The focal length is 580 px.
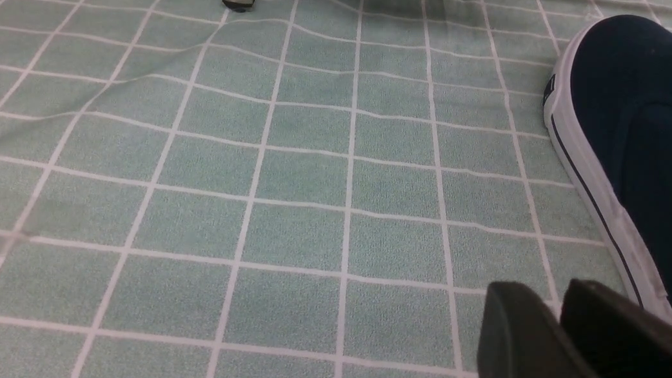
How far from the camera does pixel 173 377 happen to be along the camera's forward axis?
0.763ft

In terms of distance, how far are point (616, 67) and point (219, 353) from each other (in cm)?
26.7

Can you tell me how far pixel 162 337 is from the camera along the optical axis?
0.803 feet

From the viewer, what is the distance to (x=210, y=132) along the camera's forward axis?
0.342m

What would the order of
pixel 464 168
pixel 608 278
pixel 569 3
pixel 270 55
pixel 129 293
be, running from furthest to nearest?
pixel 569 3 > pixel 270 55 > pixel 464 168 > pixel 608 278 > pixel 129 293

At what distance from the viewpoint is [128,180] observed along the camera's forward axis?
0.307 meters

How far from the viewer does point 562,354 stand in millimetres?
91

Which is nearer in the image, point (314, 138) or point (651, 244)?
point (651, 244)

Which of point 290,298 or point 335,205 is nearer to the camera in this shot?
point 290,298

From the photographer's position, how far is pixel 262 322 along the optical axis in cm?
25.5

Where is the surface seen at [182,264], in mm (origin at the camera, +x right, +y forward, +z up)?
(-72, 273, -35)

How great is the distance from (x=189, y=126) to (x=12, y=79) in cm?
11.8

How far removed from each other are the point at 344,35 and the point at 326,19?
25mm

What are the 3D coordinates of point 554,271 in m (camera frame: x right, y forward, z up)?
(0.109, 0.295, -0.041)

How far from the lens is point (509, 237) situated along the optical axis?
1.014 ft

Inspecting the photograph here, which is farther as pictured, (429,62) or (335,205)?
(429,62)

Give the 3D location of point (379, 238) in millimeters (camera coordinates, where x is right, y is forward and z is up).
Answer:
(22, 298, -25)

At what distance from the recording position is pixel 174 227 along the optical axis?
0.944 feet

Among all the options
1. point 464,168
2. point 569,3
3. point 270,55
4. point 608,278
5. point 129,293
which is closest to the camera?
point 129,293

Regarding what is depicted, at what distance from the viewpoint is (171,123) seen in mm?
344

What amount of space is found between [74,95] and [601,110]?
0.309 metres

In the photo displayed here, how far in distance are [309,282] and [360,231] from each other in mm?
43

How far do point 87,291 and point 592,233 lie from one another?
10.09 inches
